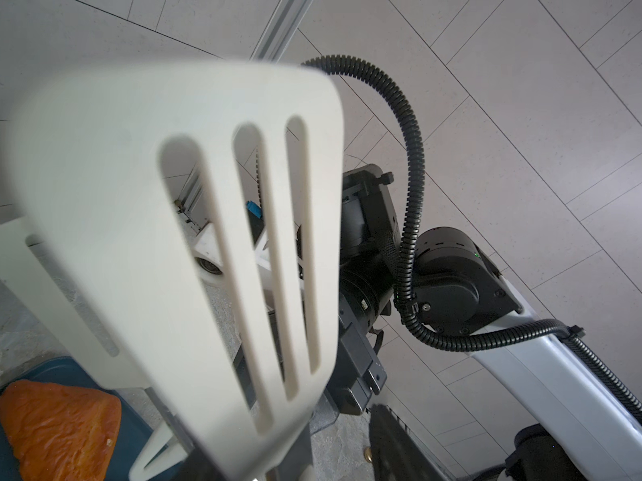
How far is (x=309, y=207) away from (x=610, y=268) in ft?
2.12

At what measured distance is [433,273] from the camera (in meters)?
0.20

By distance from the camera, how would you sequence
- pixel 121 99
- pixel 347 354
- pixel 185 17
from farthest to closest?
pixel 185 17
pixel 347 354
pixel 121 99

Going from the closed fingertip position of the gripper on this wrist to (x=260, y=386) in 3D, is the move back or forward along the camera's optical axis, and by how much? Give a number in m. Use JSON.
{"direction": "back", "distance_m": 0.030}

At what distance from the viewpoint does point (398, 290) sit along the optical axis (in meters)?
0.19

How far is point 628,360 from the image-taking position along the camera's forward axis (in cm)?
51.3

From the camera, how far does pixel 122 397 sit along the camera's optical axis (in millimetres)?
348

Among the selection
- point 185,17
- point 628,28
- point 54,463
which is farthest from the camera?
point 628,28

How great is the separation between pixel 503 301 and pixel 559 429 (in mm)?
119

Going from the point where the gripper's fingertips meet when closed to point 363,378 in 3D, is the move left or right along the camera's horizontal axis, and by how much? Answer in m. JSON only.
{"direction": "right", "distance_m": 0.031}

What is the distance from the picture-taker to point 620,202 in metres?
0.45

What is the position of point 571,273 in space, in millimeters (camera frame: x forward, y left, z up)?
(496, -443, -56)

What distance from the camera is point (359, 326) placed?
0.17m

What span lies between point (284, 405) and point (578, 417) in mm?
270

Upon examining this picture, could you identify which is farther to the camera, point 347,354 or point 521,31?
point 521,31

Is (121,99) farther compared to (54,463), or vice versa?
(54,463)

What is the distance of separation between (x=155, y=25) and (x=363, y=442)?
77.0cm

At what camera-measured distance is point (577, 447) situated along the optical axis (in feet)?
0.71

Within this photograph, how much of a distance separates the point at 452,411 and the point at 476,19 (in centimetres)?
74.7

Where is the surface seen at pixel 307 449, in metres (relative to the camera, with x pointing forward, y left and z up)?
(0.091, 0.005, -0.069)

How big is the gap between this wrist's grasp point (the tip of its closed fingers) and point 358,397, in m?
0.08

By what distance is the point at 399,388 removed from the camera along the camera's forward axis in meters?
0.69

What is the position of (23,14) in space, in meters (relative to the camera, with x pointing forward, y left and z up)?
(0.235, 0.259, 0.185)

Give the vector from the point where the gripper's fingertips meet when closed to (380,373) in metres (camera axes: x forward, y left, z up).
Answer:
(0.077, -0.043, -0.023)

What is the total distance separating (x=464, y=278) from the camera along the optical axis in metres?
0.20

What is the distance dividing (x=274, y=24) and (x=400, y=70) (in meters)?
0.23

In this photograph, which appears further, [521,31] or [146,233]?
[521,31]
